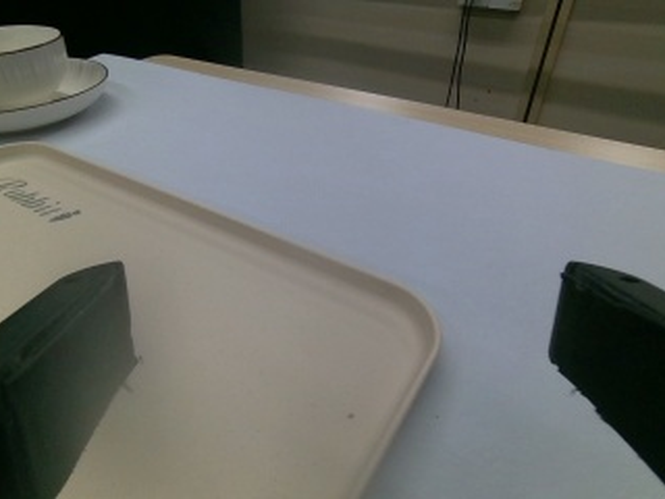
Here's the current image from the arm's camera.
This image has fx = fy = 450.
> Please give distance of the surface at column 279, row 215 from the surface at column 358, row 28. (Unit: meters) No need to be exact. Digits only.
1.35
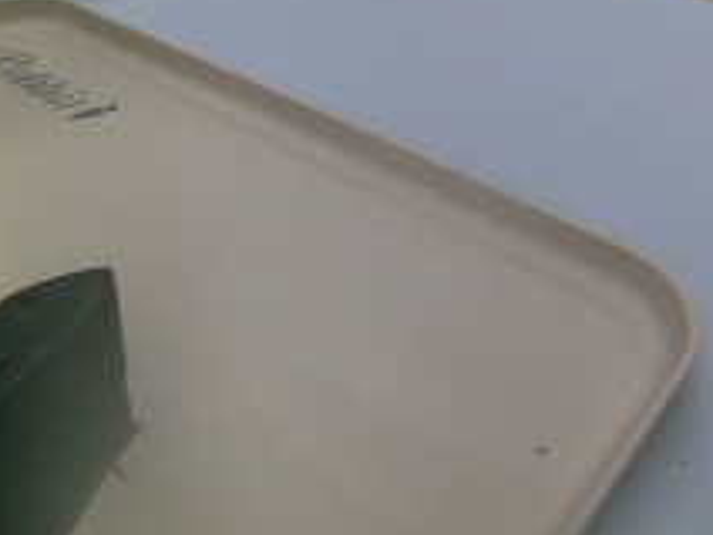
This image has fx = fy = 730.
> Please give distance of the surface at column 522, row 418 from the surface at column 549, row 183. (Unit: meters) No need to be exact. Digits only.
0.11
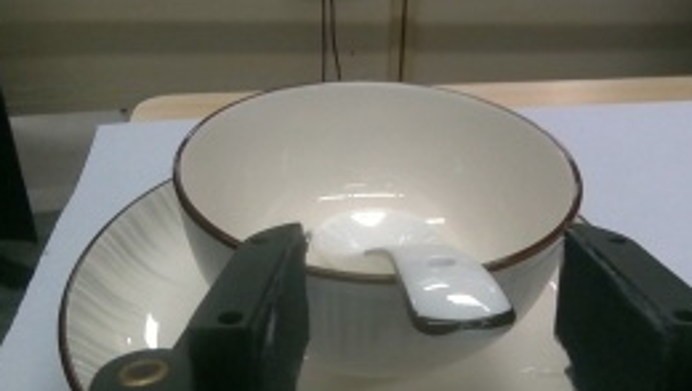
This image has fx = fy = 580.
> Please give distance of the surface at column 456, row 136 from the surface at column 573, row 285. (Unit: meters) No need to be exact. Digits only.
0.12
